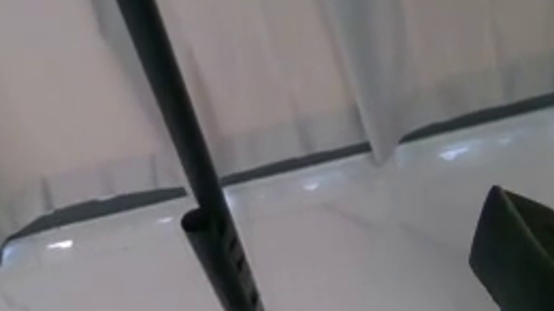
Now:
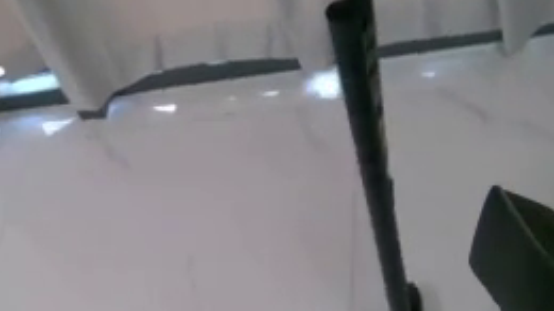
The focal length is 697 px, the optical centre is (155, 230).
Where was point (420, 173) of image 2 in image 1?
[317, 290]
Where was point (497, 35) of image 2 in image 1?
[366, 146]
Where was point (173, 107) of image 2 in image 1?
[69, 243]
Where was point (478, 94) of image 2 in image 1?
[358, 204]
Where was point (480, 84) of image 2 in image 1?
[358, 193]
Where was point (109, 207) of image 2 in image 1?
out of view
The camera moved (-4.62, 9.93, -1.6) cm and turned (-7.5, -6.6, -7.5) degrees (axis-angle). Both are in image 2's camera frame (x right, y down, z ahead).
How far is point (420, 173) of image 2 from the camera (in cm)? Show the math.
Match in image 1: (317, 290)
Lens distortion: small
Corrected for the turn = (317, 290) rotated by (7.5, 6.6, 7.5) degrees = (400, 226)
Shift in y = 226 - 173 = 53 px
Pixels from centre = 226 - 230 = -4 px
Depth = (focal length × move down - pixels from centre × move ahead) / shift = (697 × 9.93 - (-4) × (-1.6)) / 53 = (6921.21 - 6.4) / 53 = 6914.81 / 53 = 130.5 cm
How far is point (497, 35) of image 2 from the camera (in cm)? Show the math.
Match in image 1: (366, 146)
Lens distortion: small
Corrected for the turn = (366, 146) rotated by (7.5, 6.6, 7.5) degrees = (479, 82)
Shift in y = 82 - 35 = 47 px
Pixels from centre = 82 - 230 = -148 px
Depth = (focal length × move down - pixels from centre × move ahead) / shift = (697 × 9.93 - (-148) × (-1.6)) / 47 = (6921.21 - 236.8) / 47 = 6684.41 / 47 = 142.2 cm
